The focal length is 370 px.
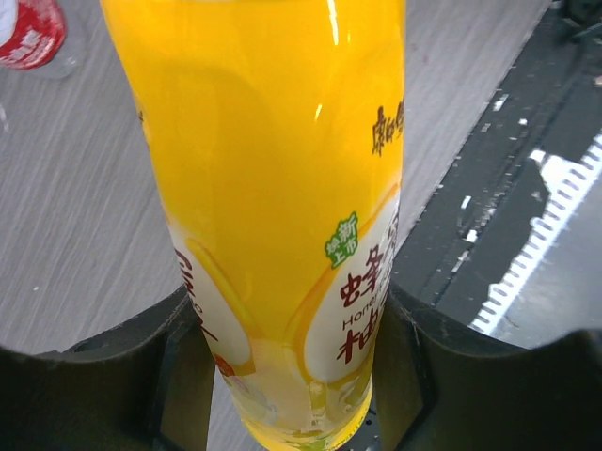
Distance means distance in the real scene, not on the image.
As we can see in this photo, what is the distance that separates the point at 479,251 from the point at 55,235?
1.315 ft

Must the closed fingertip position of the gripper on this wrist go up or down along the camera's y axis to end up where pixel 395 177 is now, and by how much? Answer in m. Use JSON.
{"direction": "up", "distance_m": 0.029}

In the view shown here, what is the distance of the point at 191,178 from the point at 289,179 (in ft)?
0.060

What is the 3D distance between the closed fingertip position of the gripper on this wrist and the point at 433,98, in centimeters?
25.5

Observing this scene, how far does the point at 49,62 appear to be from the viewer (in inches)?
10.90

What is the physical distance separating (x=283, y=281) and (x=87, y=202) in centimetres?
32.6

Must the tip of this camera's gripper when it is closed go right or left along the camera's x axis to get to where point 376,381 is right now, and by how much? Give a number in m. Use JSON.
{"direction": "right", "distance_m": 0.027}

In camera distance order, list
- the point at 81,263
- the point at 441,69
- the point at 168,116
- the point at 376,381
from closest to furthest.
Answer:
the point at 168,116 → the point at 376,381 → the point at 441,69 → the point at 81,263

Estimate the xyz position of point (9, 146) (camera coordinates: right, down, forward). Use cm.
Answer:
(-26.1, -7.3, 32.7)

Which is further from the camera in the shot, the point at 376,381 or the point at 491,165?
the point at 491,165

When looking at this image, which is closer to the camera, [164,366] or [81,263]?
[164,366]

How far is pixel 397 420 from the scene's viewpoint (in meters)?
0.094

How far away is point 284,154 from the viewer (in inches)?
2.44

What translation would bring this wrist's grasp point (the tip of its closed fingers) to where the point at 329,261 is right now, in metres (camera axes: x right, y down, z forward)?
(0.009, -0.011, -0.074)

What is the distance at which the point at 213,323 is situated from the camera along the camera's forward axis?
92 millimetres

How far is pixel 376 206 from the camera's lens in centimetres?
7.4

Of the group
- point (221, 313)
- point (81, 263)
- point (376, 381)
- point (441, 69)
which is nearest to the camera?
point (221, 313)

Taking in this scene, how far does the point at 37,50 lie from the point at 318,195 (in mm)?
294

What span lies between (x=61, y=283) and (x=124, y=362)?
1.153 feet

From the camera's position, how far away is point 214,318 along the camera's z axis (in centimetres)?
9.0

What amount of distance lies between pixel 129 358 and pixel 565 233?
0.407m

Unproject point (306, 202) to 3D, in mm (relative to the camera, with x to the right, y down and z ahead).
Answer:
(1, -5, 67)

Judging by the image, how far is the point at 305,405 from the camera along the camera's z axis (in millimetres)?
109

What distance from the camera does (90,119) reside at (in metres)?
0.325

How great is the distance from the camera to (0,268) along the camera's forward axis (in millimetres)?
345

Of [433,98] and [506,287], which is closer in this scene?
[433,98]

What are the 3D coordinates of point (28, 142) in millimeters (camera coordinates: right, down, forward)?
(-244, -76, 326)
